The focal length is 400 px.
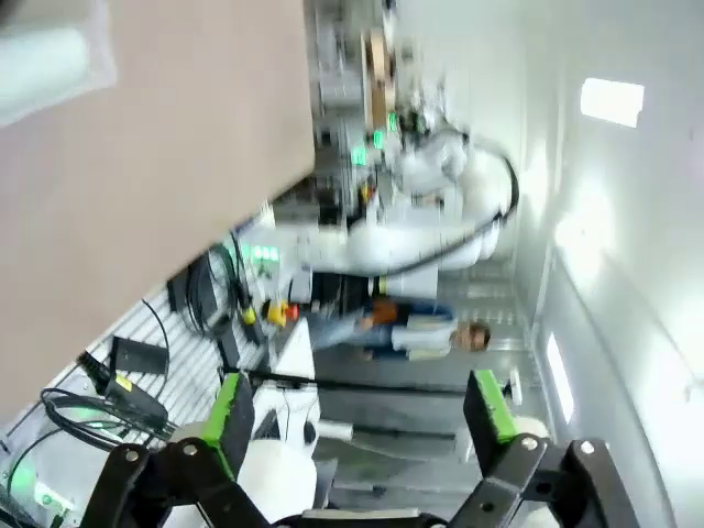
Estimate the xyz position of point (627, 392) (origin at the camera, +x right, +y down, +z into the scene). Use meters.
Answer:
(1.817, 0.808, 2.097)

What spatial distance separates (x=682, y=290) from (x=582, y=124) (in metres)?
1.888

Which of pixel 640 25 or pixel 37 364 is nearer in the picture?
pixel 37 364

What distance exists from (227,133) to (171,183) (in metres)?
0.188

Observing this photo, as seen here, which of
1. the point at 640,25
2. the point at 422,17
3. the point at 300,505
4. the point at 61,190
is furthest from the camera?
the point at 422,17

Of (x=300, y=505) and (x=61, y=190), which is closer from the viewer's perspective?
(x=61, y=190)

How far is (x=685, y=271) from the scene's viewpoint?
1645 mm

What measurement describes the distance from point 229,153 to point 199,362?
18.99 inches

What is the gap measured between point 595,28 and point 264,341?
11.239 feet

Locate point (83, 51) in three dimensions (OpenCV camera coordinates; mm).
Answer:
(-302, -245, 325)

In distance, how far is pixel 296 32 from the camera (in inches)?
37.11

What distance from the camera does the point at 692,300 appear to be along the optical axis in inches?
61.69

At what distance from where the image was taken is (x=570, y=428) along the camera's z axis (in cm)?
283.5

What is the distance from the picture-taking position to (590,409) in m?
2.576

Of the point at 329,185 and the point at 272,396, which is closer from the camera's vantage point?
the point at 272,396

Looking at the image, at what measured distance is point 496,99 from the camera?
174.98 inches

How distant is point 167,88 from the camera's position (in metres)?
0.492

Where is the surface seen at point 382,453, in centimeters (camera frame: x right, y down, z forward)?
(26.8, 162.6, 326.2)

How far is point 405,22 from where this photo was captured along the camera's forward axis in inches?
166.11

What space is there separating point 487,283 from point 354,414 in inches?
103.76

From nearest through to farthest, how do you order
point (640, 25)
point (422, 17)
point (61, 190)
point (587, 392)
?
point (61, 190), point (640, 25), point (587, 392), point (422, 17)

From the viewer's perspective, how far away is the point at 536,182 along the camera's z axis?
4180 mm

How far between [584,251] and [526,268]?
1.677 m
